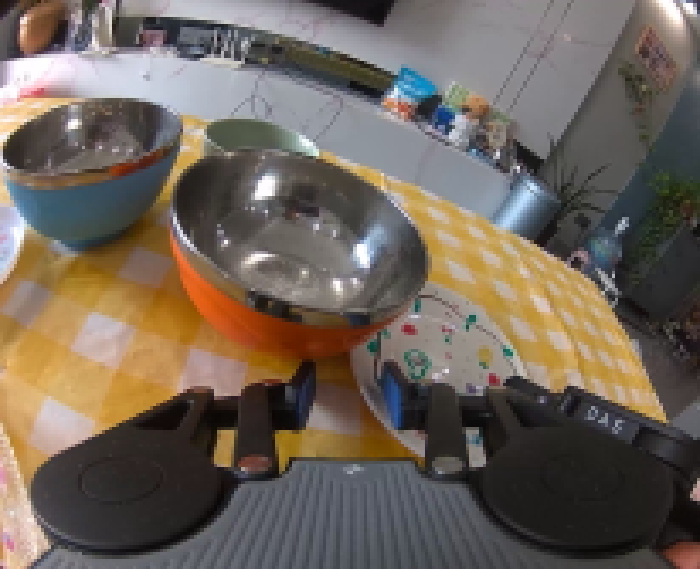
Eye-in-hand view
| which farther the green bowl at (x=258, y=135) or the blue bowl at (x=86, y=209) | the green bowl |
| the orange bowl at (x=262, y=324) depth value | 4.2 inches |
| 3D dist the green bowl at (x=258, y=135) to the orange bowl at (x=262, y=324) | 8.4 inches |
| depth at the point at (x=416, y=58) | 46.3 inches |
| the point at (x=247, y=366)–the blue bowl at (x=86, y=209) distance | 4.7 inches |
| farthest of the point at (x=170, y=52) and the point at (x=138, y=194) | the point at (x=170, y=52) |
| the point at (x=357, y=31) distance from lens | 43.0 inches |
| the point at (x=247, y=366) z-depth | 6.0 inches |
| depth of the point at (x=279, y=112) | 45.1 inches |
